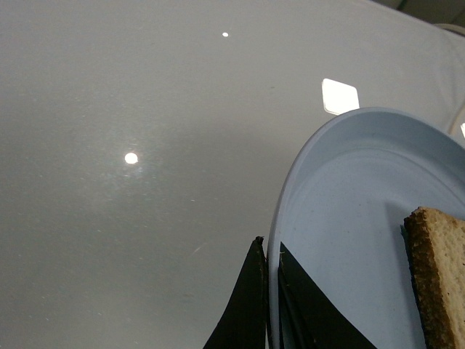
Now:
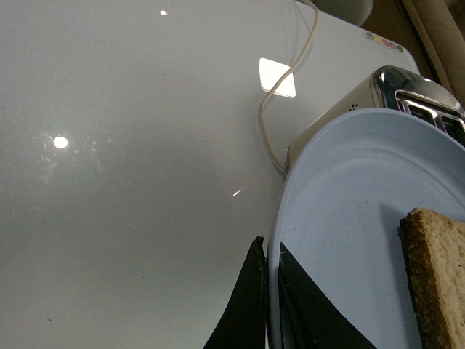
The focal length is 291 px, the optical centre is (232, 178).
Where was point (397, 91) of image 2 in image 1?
out of view
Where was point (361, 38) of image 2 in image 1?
out of view
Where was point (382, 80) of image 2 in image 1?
out of view
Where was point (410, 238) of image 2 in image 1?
moved
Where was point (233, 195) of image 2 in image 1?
hidden
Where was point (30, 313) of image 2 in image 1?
out of view
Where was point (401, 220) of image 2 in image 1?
moved
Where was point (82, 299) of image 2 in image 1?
out of view
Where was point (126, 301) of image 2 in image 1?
out of view
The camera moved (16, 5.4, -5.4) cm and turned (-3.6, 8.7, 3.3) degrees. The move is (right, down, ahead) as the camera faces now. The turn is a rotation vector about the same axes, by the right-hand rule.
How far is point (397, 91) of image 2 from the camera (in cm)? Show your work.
Match in image 1: out of view, so can't triangulate
Estimated depth: about 29.5 cm
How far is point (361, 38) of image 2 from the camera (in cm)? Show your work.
Match in image 1: out of view, so can't triangulate
Estimated depth: about 71.0 cm
